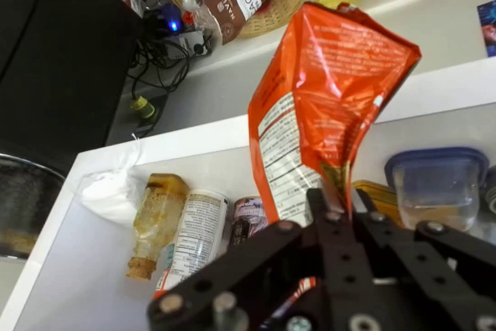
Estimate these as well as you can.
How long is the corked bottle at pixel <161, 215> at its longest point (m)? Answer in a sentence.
The true length of the corked bottle at pixel <161, 215>, not its pixel size, is 0.119 metres.

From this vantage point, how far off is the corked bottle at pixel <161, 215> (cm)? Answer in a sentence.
The corked bottle at pixel <161, 215> sits 37.7 centimetres from the camera.

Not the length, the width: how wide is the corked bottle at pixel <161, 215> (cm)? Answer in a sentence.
Edge to edge, the corked bottle at pixel <161, 215> spans 4.8 centimetres.

